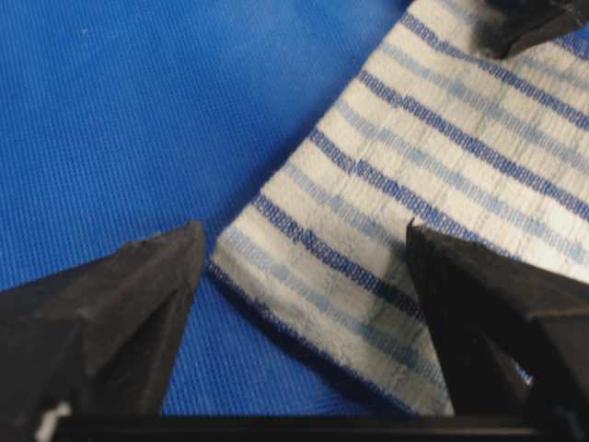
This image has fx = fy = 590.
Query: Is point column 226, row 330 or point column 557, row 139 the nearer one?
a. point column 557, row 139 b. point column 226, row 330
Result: b. point column 226, row 330
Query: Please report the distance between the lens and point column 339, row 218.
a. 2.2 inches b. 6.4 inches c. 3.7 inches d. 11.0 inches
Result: b. 6.4 inches
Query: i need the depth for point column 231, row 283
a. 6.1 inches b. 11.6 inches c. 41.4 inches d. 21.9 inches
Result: a. 6.1 inches
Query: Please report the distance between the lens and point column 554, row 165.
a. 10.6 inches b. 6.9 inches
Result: b. 6.9 inches
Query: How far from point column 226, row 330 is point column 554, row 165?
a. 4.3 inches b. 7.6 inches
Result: a. 4.3 inches
